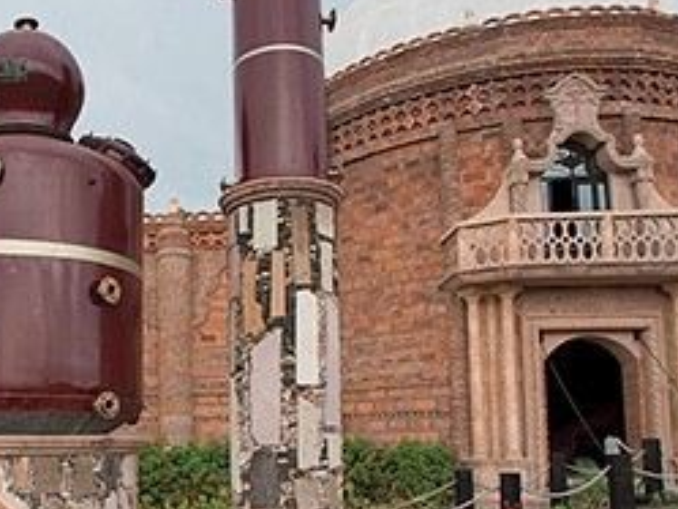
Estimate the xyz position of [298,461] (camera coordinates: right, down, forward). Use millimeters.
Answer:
(-244, 1190, 4872)

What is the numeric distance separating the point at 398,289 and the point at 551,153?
120 inches

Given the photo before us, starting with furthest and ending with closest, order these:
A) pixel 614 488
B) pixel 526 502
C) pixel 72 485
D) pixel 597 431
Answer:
pixel 597 431 > pixel 526 502 > pixel 614 488 > pixel 72 485

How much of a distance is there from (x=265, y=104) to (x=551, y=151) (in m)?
9.52

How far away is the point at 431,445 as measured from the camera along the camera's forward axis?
13370 millimetres

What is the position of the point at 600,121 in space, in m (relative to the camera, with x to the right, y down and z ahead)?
(3.85, -2.03, 14.44)

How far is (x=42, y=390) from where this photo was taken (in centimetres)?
456

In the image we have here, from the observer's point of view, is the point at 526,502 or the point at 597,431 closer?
the point at 526,502

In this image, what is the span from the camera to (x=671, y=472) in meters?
13.2

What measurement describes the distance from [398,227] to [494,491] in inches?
175

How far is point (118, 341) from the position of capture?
16.4 feet

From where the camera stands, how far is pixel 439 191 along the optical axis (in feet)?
47.2

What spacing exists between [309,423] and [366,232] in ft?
33.3

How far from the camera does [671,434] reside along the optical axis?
13540mm

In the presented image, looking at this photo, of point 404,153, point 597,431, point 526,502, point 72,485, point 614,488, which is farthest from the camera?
point 597,431

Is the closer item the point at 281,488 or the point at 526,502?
the point at 281,488

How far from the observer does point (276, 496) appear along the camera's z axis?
484 centimetres

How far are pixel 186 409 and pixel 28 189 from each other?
38.0 feet

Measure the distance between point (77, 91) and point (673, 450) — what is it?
10988 mm

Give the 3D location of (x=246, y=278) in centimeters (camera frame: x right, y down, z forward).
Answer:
(-57, 15, 517)

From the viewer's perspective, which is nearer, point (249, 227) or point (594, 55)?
point (249, 227)

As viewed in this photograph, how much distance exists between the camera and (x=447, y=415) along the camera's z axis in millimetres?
13704

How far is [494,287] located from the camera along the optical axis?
13265 mm
